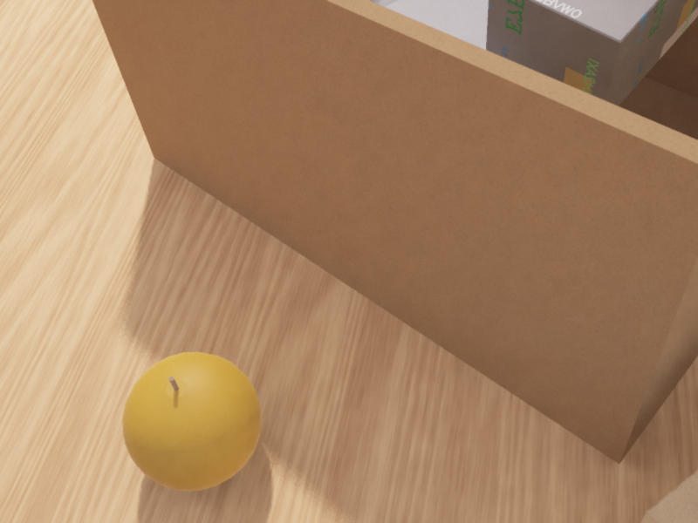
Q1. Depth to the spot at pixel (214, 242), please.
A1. approx. 0.565 metres

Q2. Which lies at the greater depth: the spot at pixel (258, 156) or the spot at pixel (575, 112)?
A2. the spot at pixel (258, 156)

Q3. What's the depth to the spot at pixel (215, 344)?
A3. approx. 0.511 metres

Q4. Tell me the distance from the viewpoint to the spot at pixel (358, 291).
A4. approx. 0.525 metres

